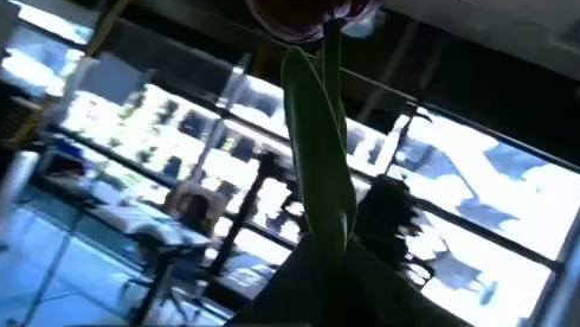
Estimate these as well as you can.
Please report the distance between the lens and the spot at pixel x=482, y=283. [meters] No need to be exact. I'd estimate 3.29 meters.
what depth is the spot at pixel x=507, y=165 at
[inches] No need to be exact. About 131 inches.
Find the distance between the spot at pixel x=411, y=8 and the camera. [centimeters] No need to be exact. That's 319 centimeters.
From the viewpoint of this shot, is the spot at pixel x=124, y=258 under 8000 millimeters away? yes
